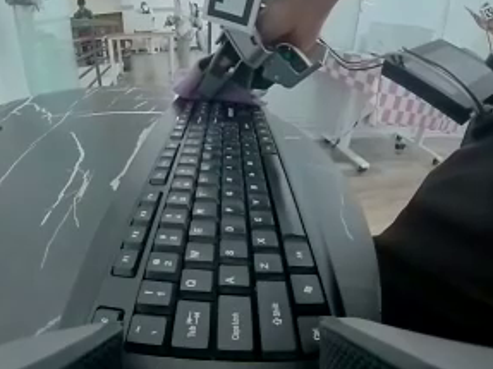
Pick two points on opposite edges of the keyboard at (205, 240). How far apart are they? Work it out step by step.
Real size ≈ 11.5 cm
Endpoints: (122, 232), (313, 252)
Size in the image = √((313 − 122)² + (252 − 232)²) = 192 px
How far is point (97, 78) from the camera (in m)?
3.210
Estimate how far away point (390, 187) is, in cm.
154.6
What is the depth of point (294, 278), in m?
0.132
